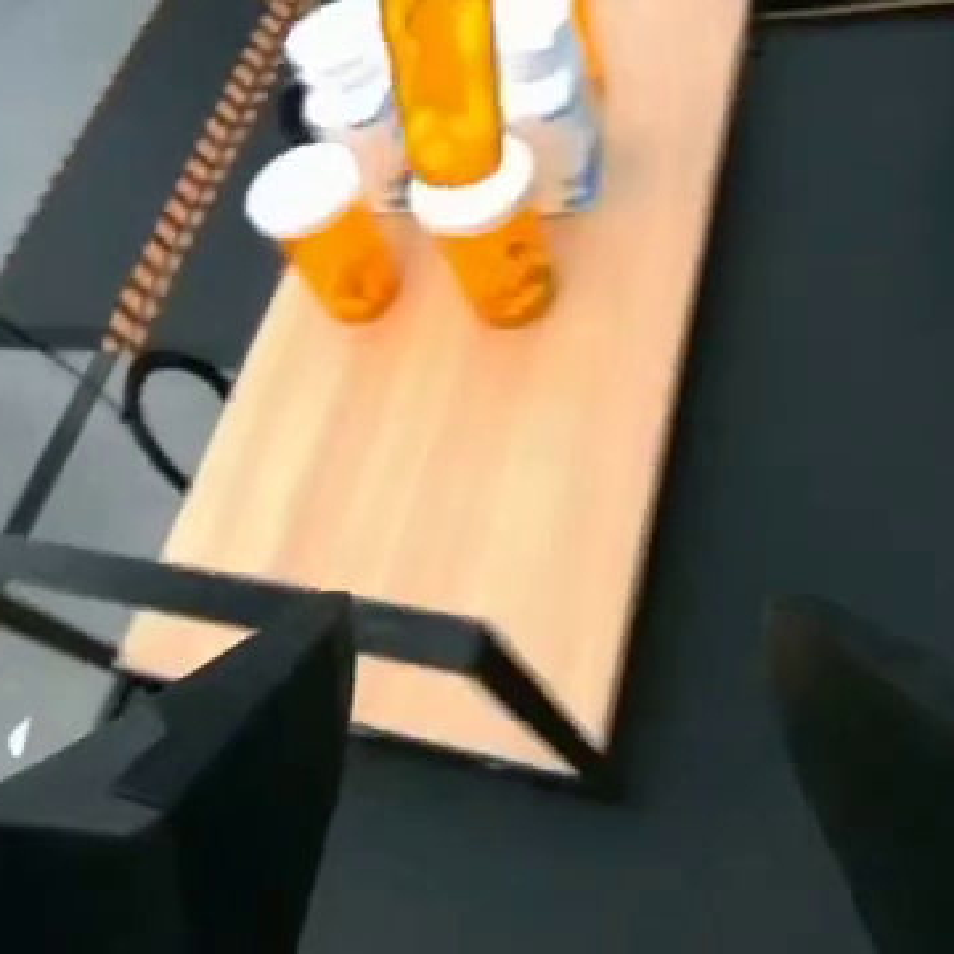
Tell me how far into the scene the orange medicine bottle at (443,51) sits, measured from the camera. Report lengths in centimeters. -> 25.6 centimeters
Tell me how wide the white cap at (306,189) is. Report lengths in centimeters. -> 4.6 centimeters
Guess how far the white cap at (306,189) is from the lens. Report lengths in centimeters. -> 34.0 centimeters
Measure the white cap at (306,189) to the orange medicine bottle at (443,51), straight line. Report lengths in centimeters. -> 10.3 centimeters
